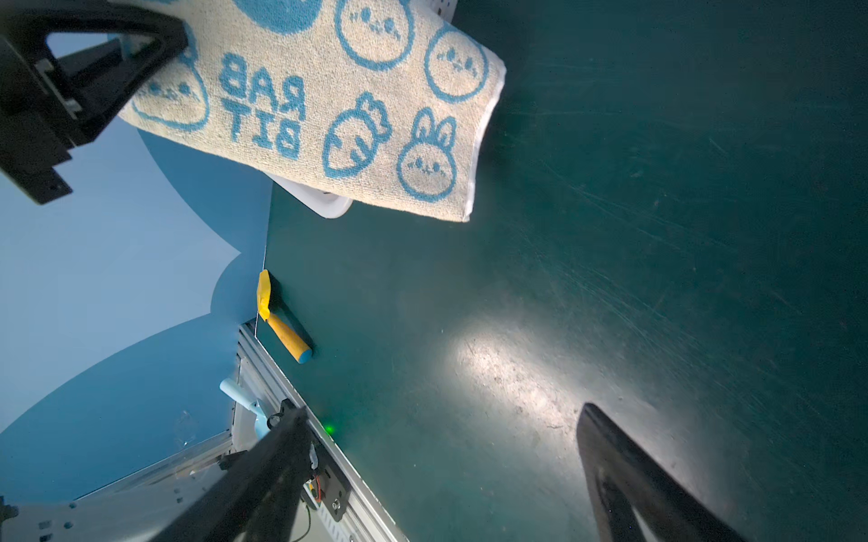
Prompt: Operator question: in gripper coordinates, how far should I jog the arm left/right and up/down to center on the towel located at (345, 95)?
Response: 2.3 in to the left, 3.3 in up

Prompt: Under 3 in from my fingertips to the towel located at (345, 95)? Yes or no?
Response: no

